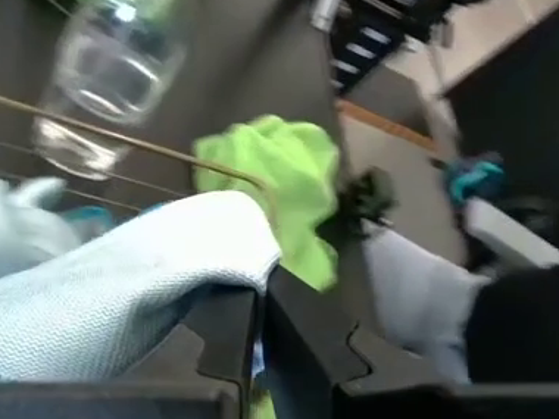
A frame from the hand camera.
Question: How far back from the lens is the spot at pixel x=353, y=66? No need to be exact.
Answer: 950 millimetres.

Question: What's the camera depth reading for the spot at pixel x=459, y=313? No need to be exact.
Answer: 849 millimetres.

Question: How much distance separates the camera from the spot at pixel x=362, y=112? No need to be exact.
Answer: 2368 millimetres.

Question: If I drew a straight line from the spot at pixel x=356, y=96 to the spot at pixel x=165, y=266, how long would it be? No need to be exact.
Answer: 2428 millimetres.

Question: What's the camera's distance to the spot at pixel x=390, y=162? No need to be exact.
Answer: 2292 millimetres.

